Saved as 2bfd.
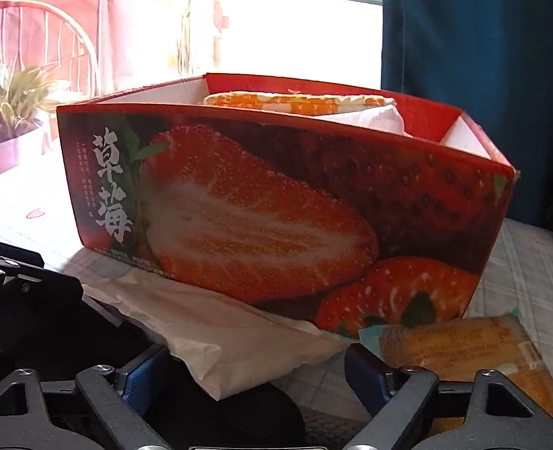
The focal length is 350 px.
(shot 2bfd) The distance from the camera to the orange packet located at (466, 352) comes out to 153 millimetres.
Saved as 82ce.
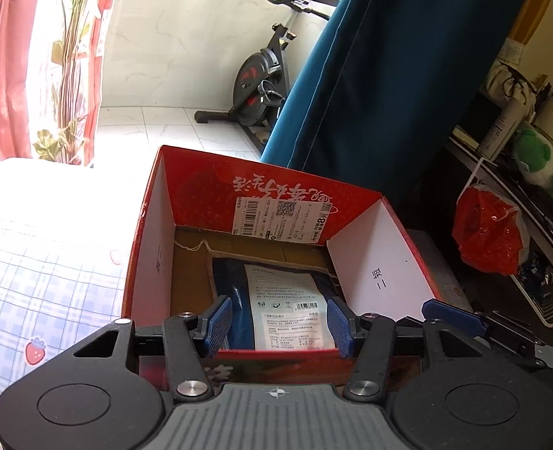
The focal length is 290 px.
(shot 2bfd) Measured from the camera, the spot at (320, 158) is 175 millimetres away.
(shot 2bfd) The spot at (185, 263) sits 246 millimetres from the camera.
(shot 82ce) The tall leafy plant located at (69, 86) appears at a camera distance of 549 millimetres.
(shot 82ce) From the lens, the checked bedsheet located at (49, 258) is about 278 millimetres away.
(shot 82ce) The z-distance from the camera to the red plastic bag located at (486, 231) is 396 millimetres.
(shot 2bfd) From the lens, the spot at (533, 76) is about 343 millimetres away.
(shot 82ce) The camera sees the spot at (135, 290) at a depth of 179 millimetres.
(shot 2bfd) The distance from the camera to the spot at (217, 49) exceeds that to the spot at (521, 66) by 622 millimetres.
